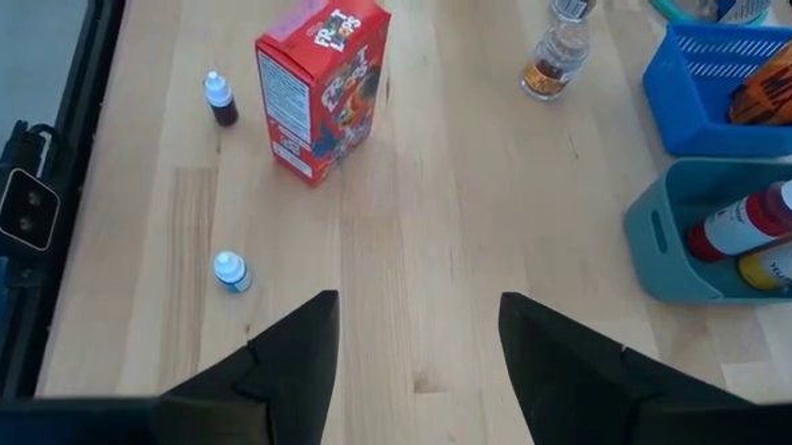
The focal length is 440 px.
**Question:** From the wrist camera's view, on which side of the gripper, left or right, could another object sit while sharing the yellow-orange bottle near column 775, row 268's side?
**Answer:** Right.

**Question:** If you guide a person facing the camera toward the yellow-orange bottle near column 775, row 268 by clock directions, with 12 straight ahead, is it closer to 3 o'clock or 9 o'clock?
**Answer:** 9 o'clock.

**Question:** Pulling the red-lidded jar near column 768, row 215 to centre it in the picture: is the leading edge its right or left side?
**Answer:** Left.

